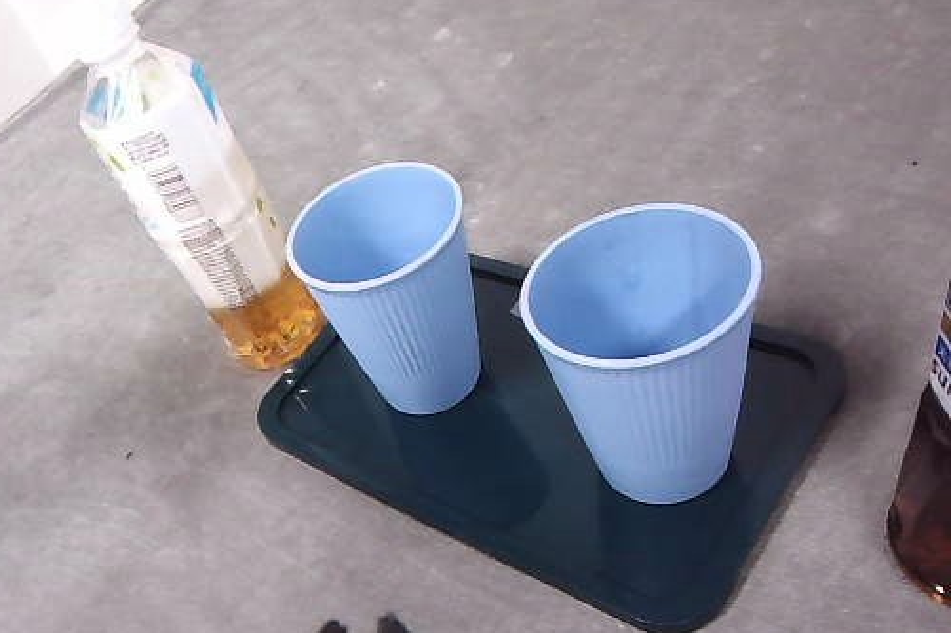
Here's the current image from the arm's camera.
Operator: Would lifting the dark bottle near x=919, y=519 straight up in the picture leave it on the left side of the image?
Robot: No
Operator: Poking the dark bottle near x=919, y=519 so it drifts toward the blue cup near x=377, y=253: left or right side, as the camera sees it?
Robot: Right
